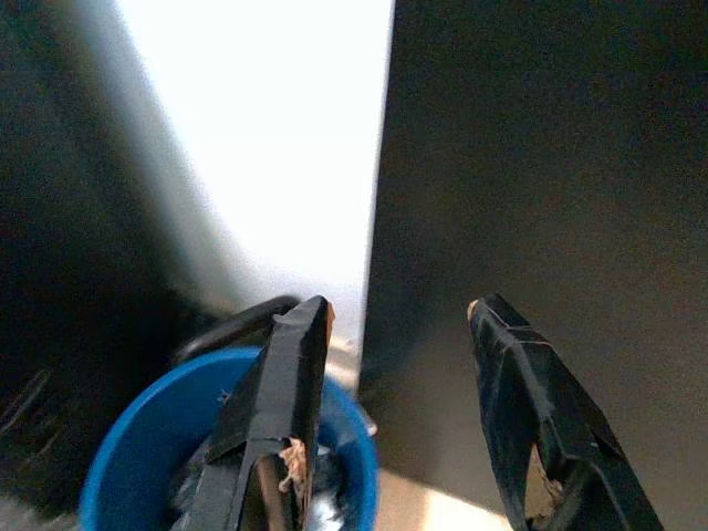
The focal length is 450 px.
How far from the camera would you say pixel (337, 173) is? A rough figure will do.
Roughly 55cm.
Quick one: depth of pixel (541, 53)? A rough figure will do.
Its depth is about 23cm.
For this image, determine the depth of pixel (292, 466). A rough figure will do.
Around 6cm.
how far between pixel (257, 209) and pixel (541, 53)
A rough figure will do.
roughly 50cm
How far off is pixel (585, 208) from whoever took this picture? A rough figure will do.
The camera is 28cm from pixel (585, 208).
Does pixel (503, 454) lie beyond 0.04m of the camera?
Yes.
